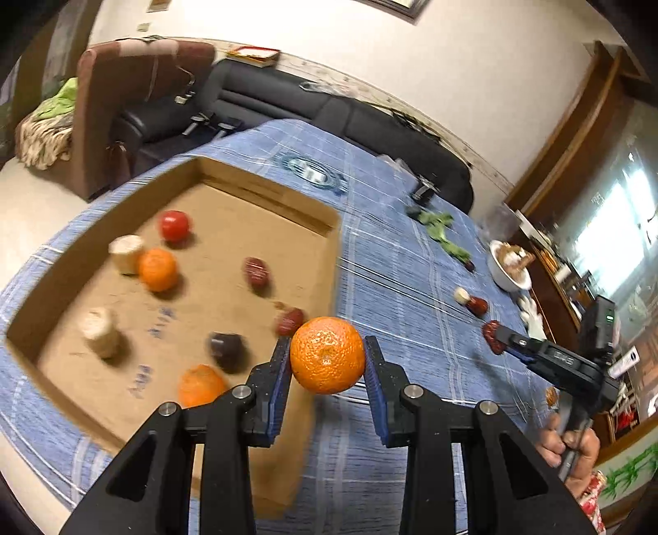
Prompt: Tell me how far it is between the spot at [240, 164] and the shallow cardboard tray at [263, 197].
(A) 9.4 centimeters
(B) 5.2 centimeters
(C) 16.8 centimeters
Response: A

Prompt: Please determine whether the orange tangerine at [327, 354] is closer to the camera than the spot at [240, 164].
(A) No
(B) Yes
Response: B

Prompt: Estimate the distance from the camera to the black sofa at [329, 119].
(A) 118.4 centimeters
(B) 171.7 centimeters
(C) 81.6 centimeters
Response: A

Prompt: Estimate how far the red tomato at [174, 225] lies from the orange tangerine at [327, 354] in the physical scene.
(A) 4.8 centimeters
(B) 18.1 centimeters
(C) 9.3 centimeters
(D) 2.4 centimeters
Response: B

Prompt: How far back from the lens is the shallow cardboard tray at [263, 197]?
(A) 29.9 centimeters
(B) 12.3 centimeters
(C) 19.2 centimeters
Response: A

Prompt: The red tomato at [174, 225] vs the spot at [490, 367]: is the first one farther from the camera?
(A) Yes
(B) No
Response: B

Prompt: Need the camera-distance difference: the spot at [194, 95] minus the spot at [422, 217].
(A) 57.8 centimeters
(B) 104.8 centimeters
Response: A

